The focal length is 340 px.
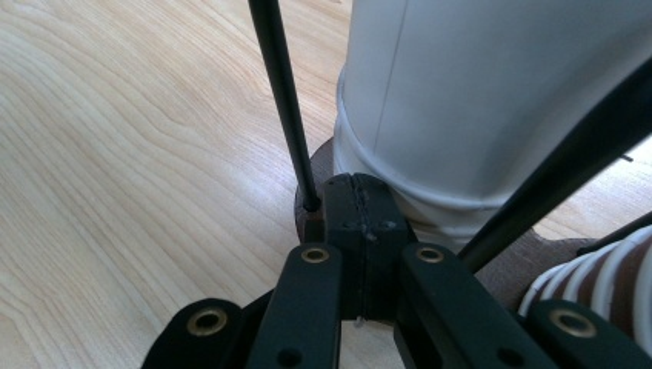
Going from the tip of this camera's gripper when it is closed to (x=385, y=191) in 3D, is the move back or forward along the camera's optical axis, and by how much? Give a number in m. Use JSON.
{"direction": "back", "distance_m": 0.024}

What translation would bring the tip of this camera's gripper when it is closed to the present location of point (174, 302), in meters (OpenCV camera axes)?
(-0.076, 0.046, 0.037)

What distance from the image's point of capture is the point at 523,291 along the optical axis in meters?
0.129

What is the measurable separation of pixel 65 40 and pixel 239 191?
0.196 metres

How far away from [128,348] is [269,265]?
0.222 feet

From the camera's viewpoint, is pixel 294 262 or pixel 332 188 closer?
pixel 294 262

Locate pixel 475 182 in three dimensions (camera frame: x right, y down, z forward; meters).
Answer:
(0.034, 0.000, 0.075)

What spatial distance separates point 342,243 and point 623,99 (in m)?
0.055

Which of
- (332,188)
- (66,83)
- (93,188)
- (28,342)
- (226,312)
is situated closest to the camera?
(226,312)

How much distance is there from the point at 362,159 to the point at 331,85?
0.443 feet

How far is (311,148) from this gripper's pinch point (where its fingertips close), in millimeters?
83

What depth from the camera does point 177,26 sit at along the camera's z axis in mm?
249

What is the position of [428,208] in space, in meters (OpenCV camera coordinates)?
(0.027, 0.006, 0.087)

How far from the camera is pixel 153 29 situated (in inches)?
9.78

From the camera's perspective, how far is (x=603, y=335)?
5.1 cm

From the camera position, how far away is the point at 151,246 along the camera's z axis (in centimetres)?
16.3

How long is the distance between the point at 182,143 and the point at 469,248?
173mm

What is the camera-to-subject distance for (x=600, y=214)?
0.163m

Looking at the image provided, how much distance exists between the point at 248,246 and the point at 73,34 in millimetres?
227

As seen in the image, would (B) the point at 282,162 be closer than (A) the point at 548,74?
No

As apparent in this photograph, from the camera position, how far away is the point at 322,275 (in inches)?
2.50

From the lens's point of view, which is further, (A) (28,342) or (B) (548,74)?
(A) (28,342)

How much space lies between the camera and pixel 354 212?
3.22 inches

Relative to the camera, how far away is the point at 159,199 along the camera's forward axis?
6.94 inches

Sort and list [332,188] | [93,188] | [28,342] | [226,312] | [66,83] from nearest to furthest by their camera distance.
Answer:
[226,312]
[332,188]
[28,342]
[93,188]
[66,83]

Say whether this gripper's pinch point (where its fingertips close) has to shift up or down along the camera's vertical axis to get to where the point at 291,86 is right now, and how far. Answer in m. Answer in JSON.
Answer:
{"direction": "up", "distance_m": 0.033}

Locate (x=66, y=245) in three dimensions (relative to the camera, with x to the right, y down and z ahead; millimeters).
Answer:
(-128, 30, 165)
